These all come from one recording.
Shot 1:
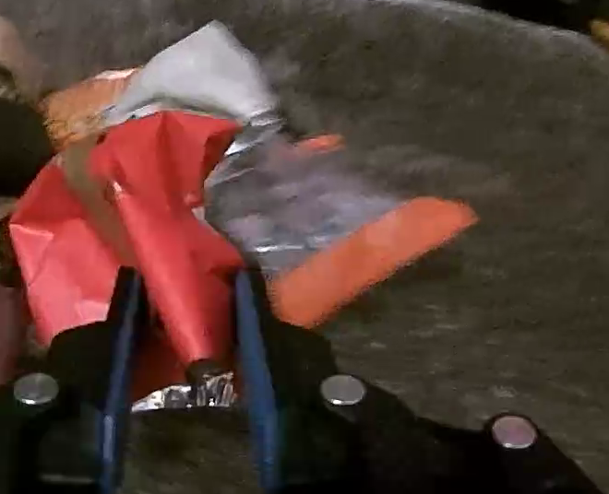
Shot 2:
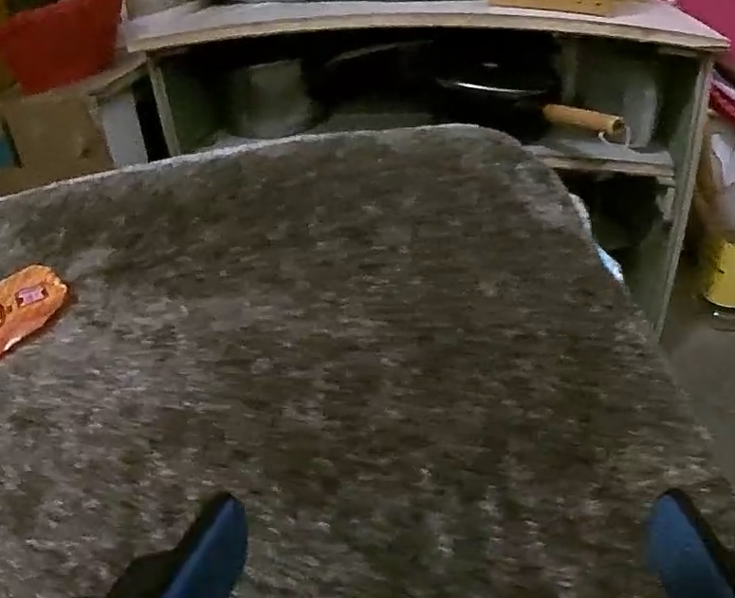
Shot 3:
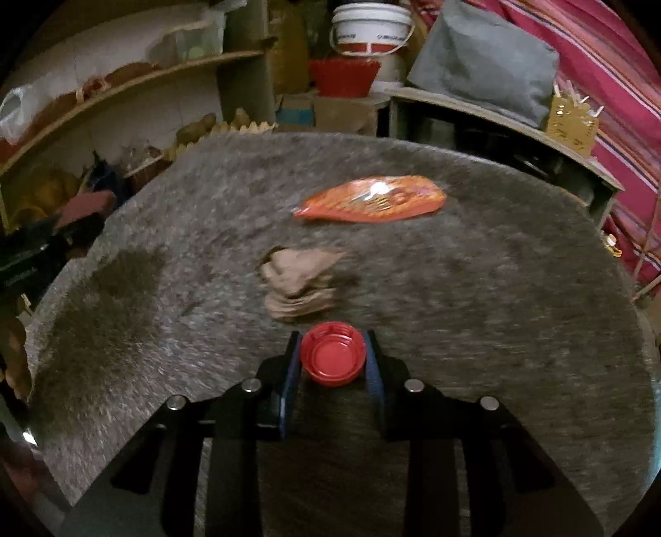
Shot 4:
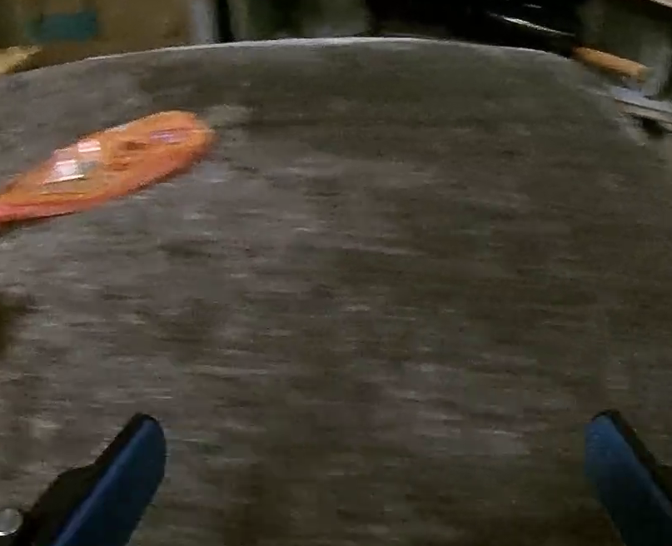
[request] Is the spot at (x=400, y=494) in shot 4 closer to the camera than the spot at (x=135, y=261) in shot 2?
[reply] yes
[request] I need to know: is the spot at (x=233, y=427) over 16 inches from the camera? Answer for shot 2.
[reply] no
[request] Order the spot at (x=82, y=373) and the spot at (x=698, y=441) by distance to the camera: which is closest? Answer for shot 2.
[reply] spot at (x=698, y=441)
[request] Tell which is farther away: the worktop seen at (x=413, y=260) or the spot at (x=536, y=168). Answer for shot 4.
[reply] spot at (x=536, y=168)
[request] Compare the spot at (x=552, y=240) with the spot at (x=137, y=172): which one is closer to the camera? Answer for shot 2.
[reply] spot at (x=552, y=240)
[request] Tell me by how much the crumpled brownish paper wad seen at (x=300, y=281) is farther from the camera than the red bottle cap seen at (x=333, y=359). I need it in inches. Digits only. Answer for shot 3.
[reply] 1.2
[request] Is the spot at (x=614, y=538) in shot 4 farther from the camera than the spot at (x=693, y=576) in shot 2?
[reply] yes
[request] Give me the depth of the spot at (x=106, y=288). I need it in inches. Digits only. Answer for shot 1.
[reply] 5.1
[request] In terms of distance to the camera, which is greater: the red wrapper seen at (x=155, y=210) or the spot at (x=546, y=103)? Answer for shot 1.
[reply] spot at (x=546, y=103)
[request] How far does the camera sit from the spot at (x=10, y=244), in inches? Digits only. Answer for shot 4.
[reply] 9.6
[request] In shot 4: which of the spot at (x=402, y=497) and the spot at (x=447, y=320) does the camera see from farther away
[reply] spot at (x=447, y=320)
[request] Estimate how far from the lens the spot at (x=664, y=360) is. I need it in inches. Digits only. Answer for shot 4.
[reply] 6.8
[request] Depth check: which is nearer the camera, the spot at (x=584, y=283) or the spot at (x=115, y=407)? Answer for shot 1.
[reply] spot at (x=115, y=407)
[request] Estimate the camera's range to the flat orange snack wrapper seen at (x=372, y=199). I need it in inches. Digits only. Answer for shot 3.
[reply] 9.3
